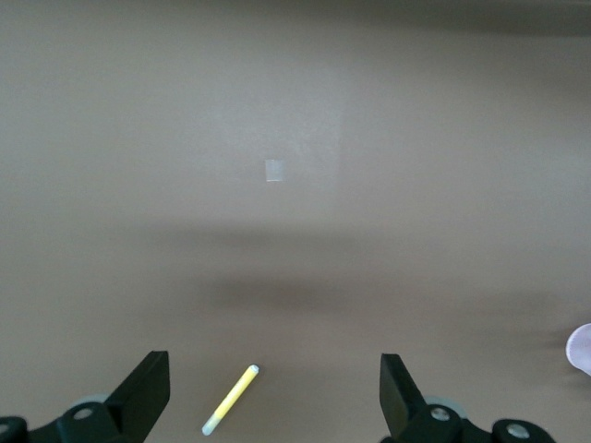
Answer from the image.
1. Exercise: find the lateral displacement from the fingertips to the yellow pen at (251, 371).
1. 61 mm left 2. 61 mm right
1.
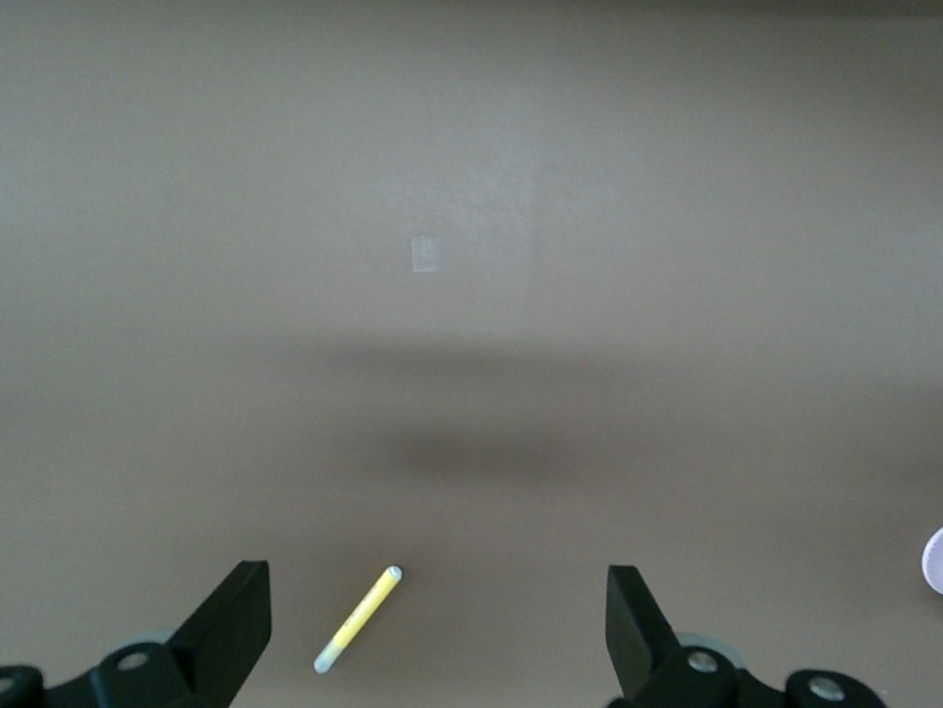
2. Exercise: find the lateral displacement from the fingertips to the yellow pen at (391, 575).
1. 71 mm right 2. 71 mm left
2.
